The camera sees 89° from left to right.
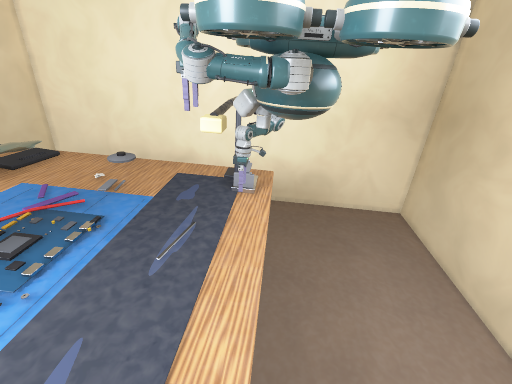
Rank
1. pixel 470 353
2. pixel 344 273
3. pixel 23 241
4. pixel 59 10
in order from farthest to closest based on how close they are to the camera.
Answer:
pixel 59 10
pixel 344 273
pixel 470 353
pixel 23 241

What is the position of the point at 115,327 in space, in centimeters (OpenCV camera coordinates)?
(-39.7, 38.3, 73.9)

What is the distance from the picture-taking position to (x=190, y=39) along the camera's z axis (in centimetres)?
64.4

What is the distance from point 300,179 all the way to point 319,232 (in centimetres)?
66.1

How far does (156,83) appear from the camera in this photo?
259.9 centimetres

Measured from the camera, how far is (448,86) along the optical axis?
2.306 metres

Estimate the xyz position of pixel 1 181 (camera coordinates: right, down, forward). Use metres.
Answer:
(-1.460, -0.060, 1.501)

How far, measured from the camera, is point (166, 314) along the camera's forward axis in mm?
786

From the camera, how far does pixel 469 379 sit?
1373 mm

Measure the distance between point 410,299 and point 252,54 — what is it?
2.371 metres

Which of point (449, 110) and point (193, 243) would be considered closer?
point (193, 243)

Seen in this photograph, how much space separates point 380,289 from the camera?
1.900 metres

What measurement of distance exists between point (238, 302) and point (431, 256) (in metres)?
2.146

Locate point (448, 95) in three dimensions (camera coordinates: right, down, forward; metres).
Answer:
(1.688, -0.846, 2.293)

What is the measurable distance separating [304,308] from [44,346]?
1395mm

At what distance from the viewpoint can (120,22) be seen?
2397mm

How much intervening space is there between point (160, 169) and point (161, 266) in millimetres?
991

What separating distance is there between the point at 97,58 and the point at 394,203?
3.414 meters

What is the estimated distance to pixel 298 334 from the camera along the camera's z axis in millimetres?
1543

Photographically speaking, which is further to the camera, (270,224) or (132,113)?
(132,113)

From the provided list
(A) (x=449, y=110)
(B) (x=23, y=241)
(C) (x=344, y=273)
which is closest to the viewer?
(B) (x=23, y=241)

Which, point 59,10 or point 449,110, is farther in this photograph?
point 59,10

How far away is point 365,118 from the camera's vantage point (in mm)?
2540
